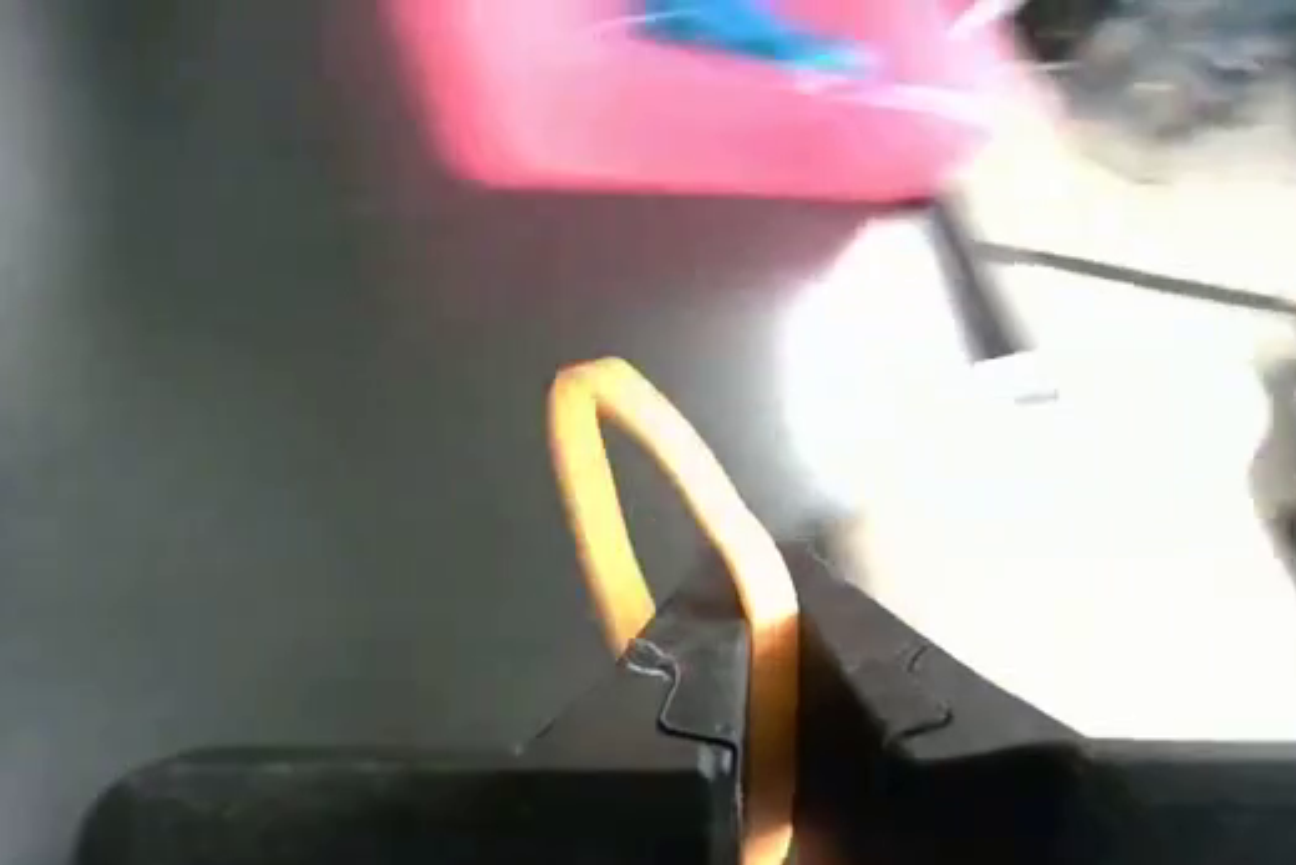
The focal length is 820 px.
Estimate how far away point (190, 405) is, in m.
0.199
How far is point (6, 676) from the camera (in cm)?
16.0
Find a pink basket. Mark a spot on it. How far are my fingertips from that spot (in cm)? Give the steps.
Where the fingertips would meet: pixel (769, 581), depth ~ 10.9 cm
Pink basket: pixel (571, 108), depth ~ 26.1 cm
Ahead = object depth - fingertip depth = 26.1 - 10.9 = 15.2 cm
Right of the fingertips ~ -4.9 cm
Down from the fingertips ~ -12.6 cm
Total distance = sqrt(ahead**2 + right**2 + down**2) = sqrt(15.2**2 + (-4.9)**2 + (-12.6)**2) = 20.3 cm
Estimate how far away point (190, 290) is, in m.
0.212
